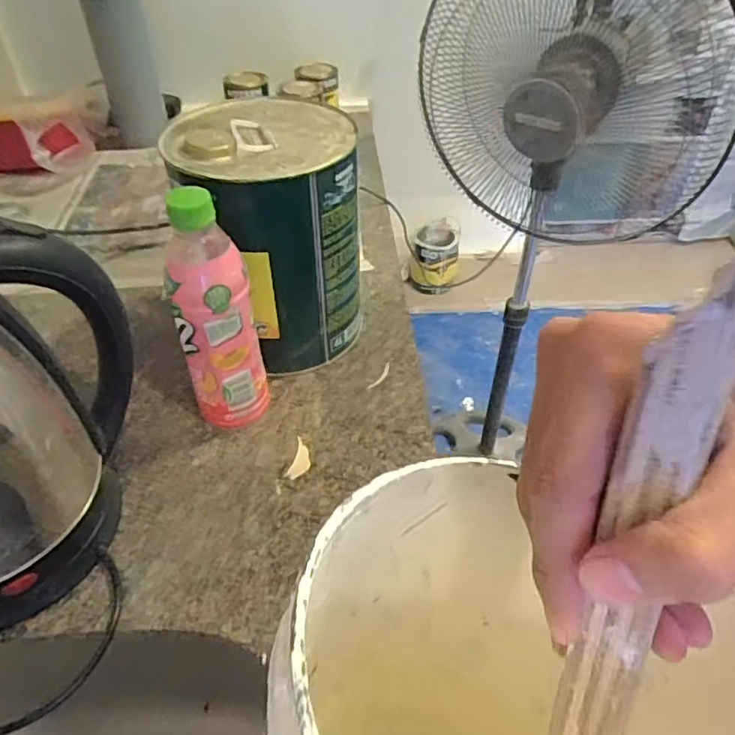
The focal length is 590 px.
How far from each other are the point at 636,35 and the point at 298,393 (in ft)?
2.581

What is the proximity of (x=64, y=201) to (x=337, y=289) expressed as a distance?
19.89 inches

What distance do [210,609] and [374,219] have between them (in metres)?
0.535

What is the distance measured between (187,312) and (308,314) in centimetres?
13.1

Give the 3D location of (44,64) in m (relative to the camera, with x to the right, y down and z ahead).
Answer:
(-0.463, -0.435, 0.844)

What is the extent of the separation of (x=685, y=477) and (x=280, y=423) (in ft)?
1.368

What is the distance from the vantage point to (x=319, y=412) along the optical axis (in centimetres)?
53.6

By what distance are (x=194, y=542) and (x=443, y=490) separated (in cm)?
27.0

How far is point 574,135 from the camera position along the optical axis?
777mm

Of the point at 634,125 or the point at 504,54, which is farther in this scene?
the point at 634,125

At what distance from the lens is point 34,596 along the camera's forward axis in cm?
40.1

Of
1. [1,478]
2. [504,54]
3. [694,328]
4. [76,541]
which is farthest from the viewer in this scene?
[504,54]

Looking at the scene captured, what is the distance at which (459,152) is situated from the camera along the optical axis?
100.7cm

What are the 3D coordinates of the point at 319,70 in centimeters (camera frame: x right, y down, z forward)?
(-7.7, -48.0, 94.9)

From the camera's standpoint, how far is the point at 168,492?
0.477 metres

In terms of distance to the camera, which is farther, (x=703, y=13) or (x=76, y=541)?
(x=703, y=13)

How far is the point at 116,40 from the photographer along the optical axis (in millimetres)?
832

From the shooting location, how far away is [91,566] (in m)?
0.428

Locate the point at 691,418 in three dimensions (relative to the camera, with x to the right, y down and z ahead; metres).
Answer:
(0.076, 0.012, 0.138)

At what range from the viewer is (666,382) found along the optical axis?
0.141 metres

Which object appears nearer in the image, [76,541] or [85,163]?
[76,541]

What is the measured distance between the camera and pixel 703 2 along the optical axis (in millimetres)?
1620

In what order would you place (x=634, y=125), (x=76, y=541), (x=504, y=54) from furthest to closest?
1. (x=634, y=125)
2. (x=504, y=54)
3. (x=76, y=541)
